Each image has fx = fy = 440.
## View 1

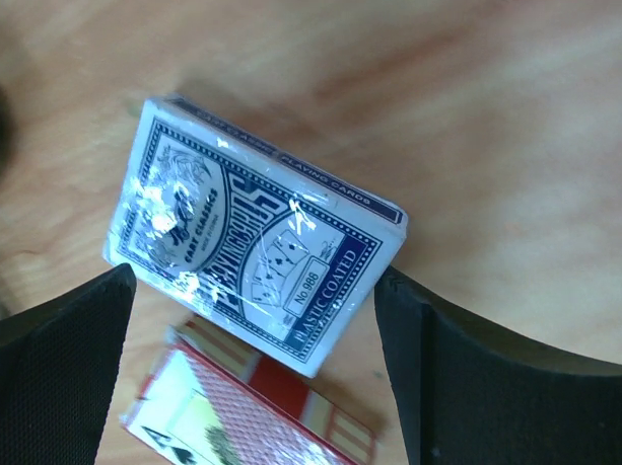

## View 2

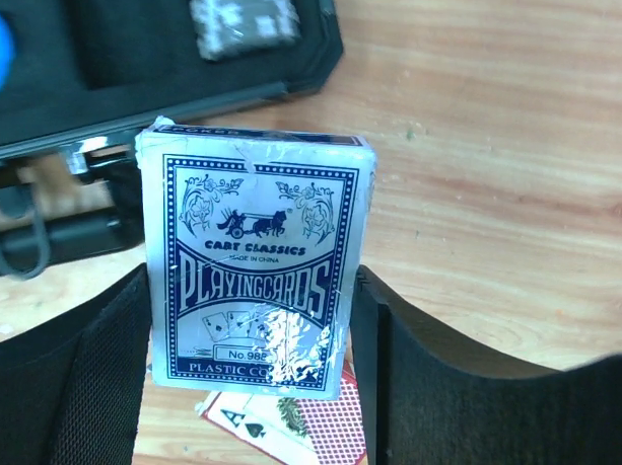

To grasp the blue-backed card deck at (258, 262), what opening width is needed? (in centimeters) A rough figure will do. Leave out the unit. 6
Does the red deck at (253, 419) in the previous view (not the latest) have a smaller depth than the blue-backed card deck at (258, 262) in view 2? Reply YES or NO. NO.
